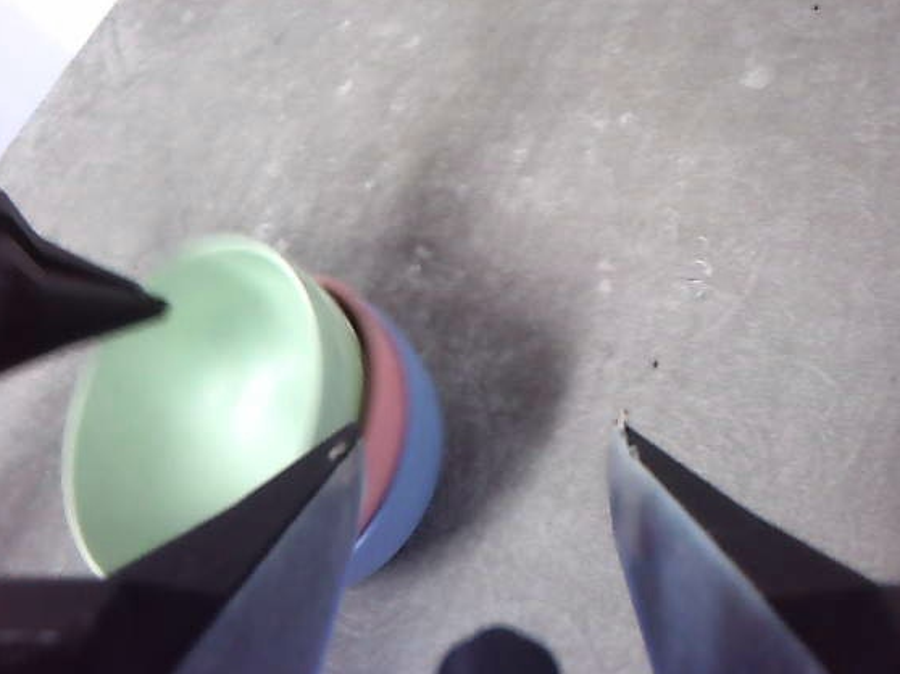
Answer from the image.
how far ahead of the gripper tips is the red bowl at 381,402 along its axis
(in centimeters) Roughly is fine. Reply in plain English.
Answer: The forward offset of the red bowl at 381,402 from the gripper's fingertips along the approach axis is 14 cm.
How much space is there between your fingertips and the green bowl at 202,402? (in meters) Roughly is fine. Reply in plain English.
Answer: The green bowl at 202,402 lies roughly 0.25 m from the fingertips.
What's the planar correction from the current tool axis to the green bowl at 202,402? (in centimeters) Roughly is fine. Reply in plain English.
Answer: The in-plane displacement from the gripper axis to the green bowl at 202,402 amounts to 13 cm to the left and 10 cm down.
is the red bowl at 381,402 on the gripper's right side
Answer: No
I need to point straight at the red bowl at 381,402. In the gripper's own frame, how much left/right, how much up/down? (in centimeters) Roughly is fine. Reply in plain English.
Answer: The in-plane displacement from the gripper axis to the red bowl at 381,402 amounts to 4 cm to the left and 7 cm down.
